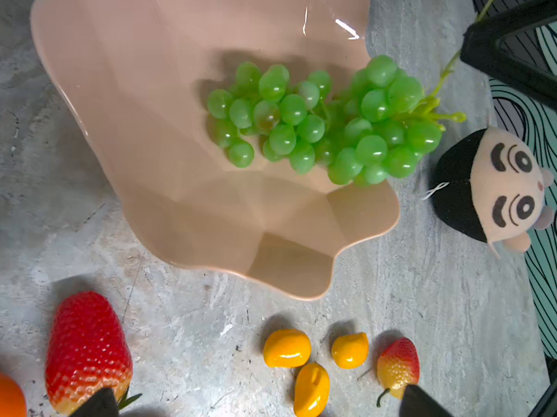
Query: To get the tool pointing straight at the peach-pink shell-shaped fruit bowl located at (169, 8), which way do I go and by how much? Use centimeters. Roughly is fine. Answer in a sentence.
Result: The offset is 6 centimeters to the left and 11 centimeters up.
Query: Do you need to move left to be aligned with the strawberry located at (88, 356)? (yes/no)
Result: yes
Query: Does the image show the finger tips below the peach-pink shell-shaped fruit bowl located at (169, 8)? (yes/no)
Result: Yes.
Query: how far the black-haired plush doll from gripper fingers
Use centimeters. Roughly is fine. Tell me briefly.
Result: roughly 33 centimeters
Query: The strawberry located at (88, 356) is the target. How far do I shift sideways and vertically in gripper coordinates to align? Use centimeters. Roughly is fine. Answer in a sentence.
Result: Aligning the claw with the strawberry located at (88, 356) in gripper coordinates takes 9 centimeters to the left and 4 centimeters down.
